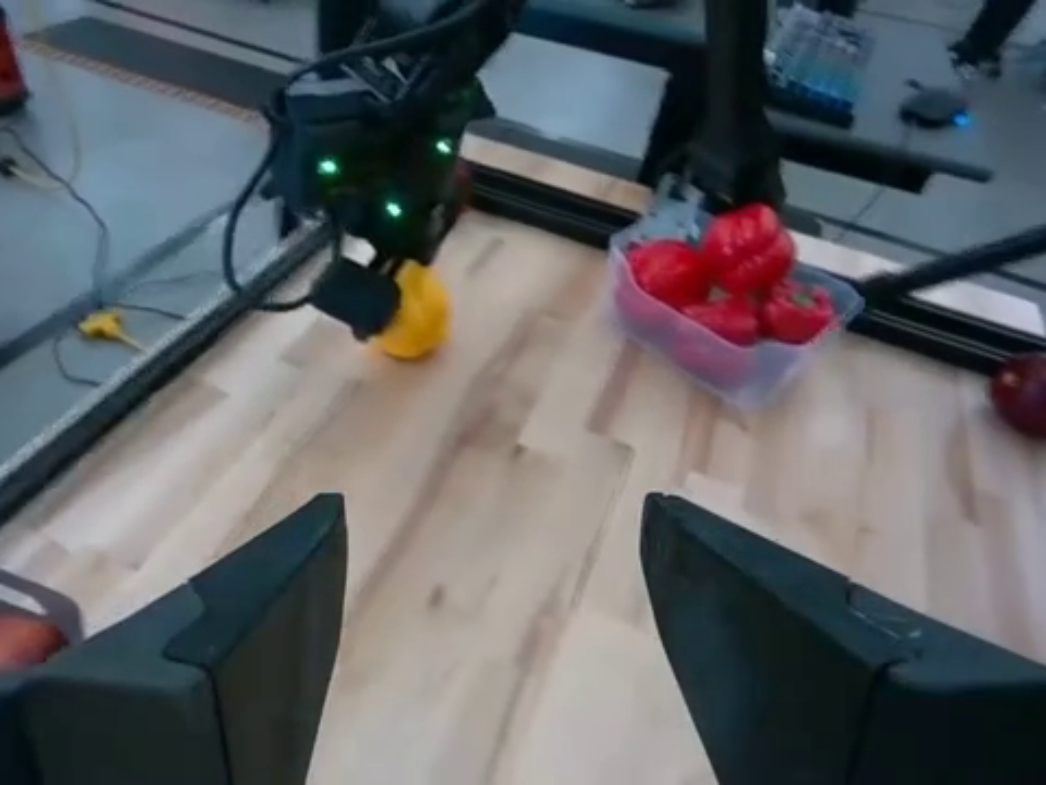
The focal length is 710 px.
Prompt: Set the gripper width for the red bell pepper at (748, 247): how wide is it? Give it in centimetres.
Response: 6.8 centimeters

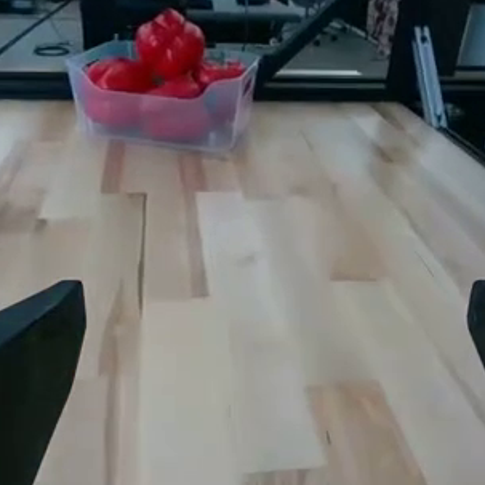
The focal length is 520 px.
Prompt: Set the gripper width for the red pepper at (170, 37): how wide is it? Give it in centimetres.
Response: 6.9 centimeters

